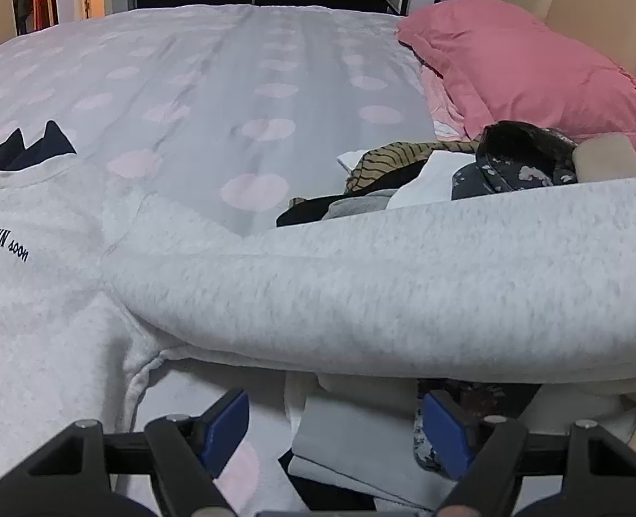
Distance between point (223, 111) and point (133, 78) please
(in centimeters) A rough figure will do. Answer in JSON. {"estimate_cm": 27}
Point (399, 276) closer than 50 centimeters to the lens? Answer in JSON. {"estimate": true}
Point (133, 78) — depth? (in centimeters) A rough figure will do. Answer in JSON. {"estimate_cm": 70}
